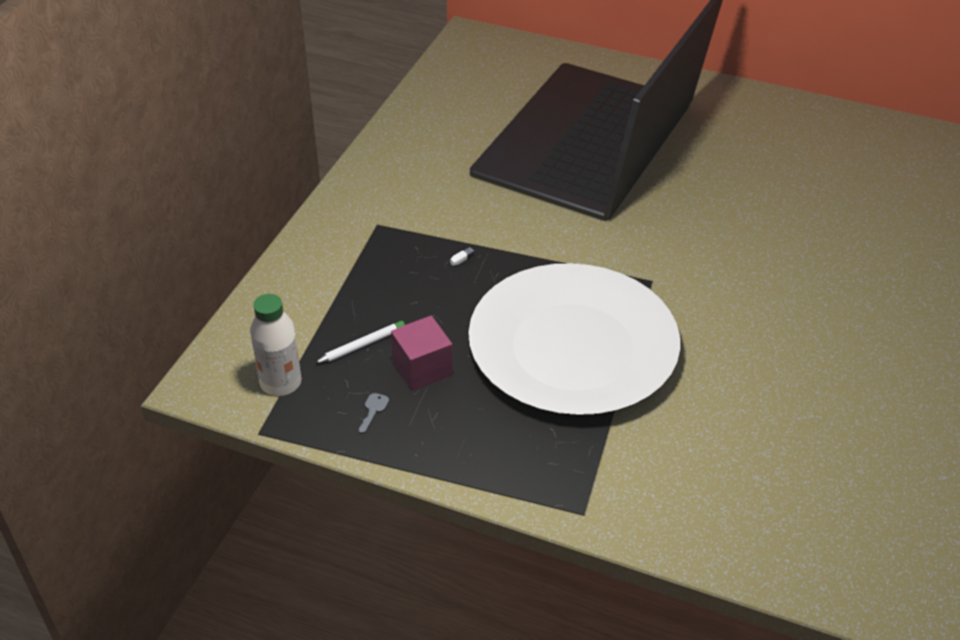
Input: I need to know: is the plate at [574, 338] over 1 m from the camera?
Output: Yes
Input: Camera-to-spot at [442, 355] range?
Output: The camera sees the spot at [442, 355] at a depth of 1.29 m.
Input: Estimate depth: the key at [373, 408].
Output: Seen from the camera, the key at [373, 408] lies at a depth of 1.28 m.
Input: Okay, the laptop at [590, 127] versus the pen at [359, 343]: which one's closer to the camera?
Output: Between the pen at [359, 343] and the laptop at [590, 127], the nearer to the camera turns out to be the pen.
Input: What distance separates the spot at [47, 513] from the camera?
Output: The estimated depth of the spot at [47, 513] from the camera is 1.70 m.
